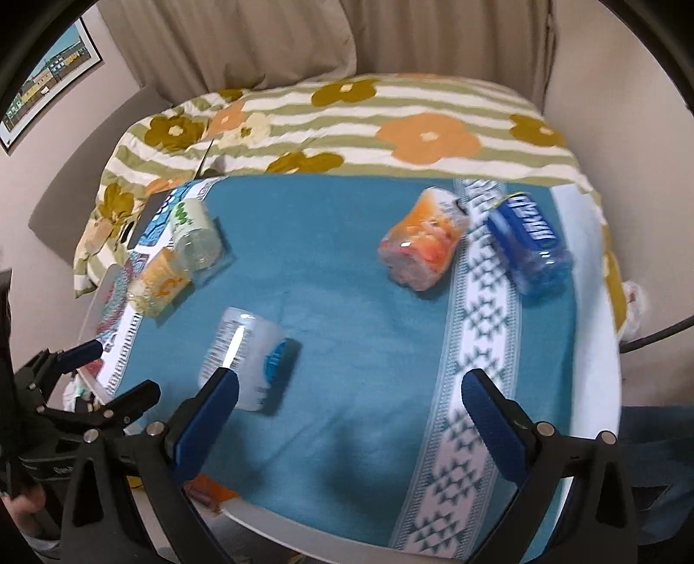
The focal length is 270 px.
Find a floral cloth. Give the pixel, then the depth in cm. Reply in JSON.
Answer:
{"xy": [347, 121], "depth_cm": 71.8}

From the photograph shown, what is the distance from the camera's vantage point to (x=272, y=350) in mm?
209

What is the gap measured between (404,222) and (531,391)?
191 millimetres

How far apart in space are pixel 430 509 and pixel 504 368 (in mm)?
139

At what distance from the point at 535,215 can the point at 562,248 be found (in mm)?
40

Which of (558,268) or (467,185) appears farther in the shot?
(467,185)

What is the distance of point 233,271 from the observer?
303mm

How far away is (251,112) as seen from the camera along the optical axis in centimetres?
89.9

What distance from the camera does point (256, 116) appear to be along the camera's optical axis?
0.880 meters

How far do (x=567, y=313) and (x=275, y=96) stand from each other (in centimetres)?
126.0

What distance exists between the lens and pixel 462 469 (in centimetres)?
17.2

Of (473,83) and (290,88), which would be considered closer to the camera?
(473,83)

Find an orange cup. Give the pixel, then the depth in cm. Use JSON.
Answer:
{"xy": [423, 242], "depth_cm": 20.4}

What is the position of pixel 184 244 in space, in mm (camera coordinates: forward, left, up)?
(267, 193, 61)

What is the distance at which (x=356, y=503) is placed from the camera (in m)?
0.174

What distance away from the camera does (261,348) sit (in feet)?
0.661

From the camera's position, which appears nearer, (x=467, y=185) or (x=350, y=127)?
(x=467, y=185)

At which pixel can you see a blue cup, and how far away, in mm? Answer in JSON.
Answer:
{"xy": [528, 242], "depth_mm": 187}

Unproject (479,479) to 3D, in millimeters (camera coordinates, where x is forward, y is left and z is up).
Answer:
(164, -111, -154)

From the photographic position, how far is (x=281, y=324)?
26.0cm
